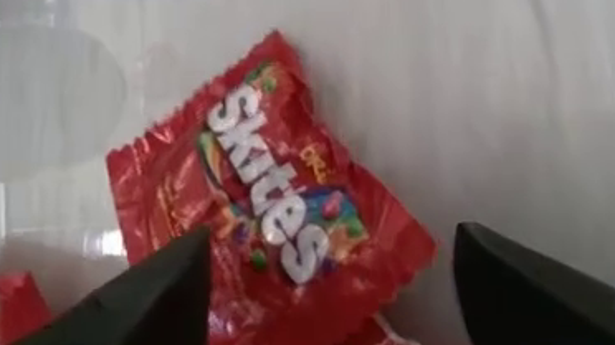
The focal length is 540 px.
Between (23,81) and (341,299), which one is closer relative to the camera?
(341,299)

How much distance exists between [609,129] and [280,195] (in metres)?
0.070

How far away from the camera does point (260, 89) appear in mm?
129

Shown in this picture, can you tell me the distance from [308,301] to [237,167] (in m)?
0.036

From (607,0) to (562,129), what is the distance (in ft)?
0.091

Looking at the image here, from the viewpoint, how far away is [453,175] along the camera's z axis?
12.3 cm

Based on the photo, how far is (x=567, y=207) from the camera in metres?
0.114

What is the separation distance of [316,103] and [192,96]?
0.035m

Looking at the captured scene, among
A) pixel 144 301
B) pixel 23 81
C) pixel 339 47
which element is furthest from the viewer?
pixel 23 81

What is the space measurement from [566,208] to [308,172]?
55 millimetres

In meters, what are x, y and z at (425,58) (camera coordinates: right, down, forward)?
(0.027, -0.027, 0.126)

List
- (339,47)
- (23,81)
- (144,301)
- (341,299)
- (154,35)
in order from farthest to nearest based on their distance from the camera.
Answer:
(23,81)
(154,35)
(339,47)
(341,299)
(144,301)

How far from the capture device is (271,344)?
0.113 m

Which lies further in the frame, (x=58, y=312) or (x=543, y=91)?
(x=58, y=312)

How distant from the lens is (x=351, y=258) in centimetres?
11.1

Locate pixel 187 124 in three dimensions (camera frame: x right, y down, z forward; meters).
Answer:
(-0.031, -0.013, 0.139)

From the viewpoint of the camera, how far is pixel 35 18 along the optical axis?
17.9 centimetres

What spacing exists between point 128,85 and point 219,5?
0.126 ft

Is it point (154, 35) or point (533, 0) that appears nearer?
point (533, 0)

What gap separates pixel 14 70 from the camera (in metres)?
0.183

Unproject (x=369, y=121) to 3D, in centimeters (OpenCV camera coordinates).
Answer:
(1.5, -1.3, 13.1)

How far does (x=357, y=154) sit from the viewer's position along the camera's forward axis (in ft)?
0.433

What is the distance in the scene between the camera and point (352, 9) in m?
0.134
